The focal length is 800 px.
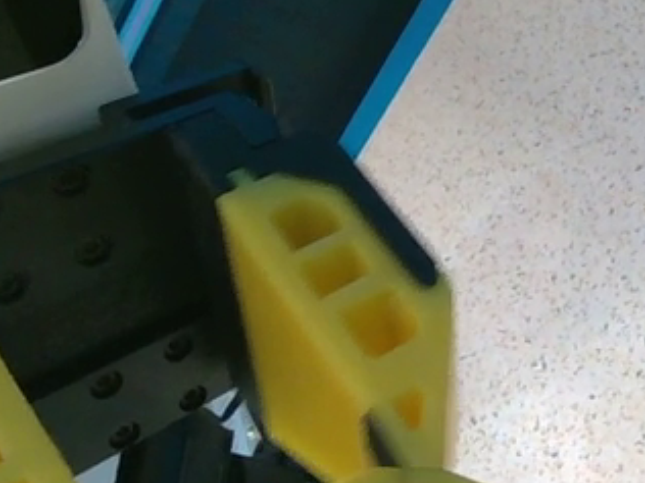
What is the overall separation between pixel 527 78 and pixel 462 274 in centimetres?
14.0

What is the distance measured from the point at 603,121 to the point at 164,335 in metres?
0.350

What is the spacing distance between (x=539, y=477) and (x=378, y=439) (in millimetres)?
311

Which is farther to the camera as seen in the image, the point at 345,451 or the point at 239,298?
the point at 239,298

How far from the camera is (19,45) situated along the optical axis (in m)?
0.130

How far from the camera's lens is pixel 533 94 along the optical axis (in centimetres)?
51.5

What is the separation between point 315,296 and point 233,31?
0.627m

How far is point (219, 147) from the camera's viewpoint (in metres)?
0.147

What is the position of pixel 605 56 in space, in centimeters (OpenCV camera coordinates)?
(17.1, -11.2, 46.4)

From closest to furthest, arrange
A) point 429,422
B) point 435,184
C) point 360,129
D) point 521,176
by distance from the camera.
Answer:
point 429,422 → point 521,176 → point 435,184 → point 360,129

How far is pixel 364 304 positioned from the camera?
12.7 cm

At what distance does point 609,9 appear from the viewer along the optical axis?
18.82 inches

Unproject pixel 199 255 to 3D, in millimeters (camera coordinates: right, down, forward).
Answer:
(-25, 3, 165)

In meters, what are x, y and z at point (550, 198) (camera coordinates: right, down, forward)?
(0.135, -0.025, 0.464)

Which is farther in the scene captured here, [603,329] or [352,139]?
[352,139]

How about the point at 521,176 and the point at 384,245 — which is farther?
the point at 521,176

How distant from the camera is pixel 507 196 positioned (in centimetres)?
50.1

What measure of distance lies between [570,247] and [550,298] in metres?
0.030

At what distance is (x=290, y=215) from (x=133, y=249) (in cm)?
3.6

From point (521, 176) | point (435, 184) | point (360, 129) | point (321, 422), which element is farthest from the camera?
point (360, 129)

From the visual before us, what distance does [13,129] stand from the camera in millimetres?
153

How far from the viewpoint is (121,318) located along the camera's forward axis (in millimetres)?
164

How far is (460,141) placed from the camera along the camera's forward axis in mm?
573
